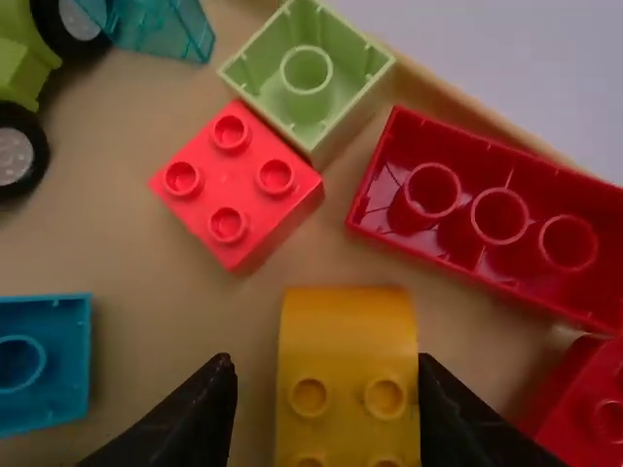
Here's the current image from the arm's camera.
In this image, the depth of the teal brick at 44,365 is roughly 9.3 centimetres.
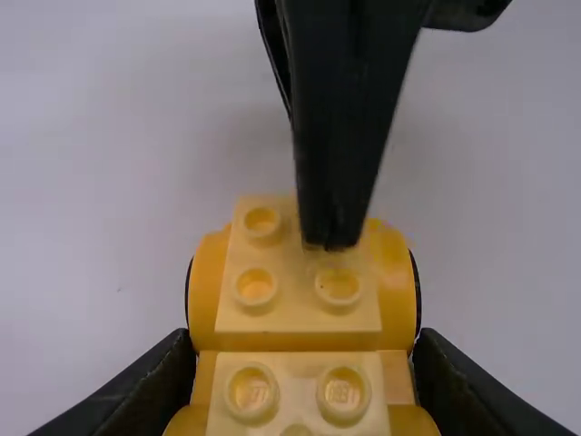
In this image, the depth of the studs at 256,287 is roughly 7.6 centimetres.
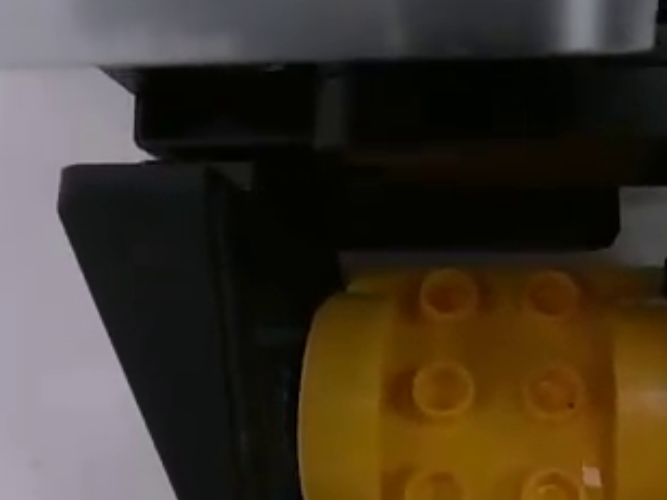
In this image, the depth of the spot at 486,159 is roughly 9.6 centimetres.
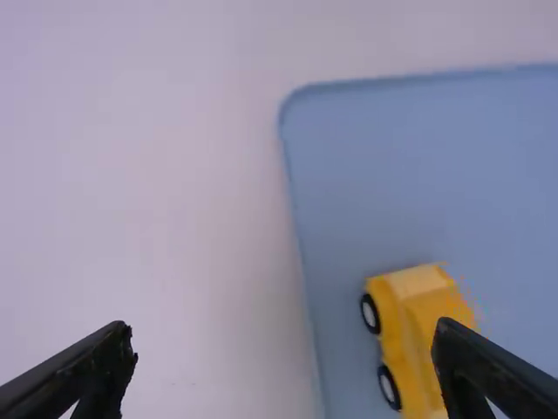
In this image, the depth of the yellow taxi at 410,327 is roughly 20.7 centimetres.
